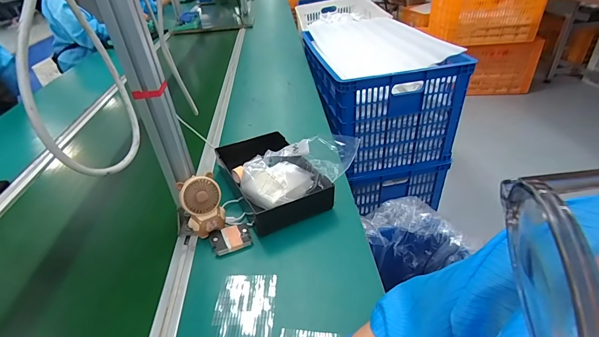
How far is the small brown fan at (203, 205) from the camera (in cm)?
58.0
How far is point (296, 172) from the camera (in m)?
0.610
